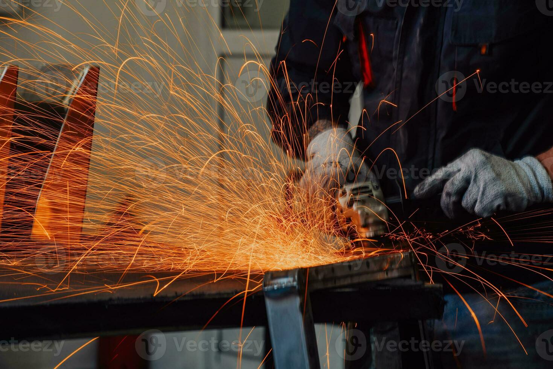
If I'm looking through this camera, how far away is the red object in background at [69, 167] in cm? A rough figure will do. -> 109 cm.
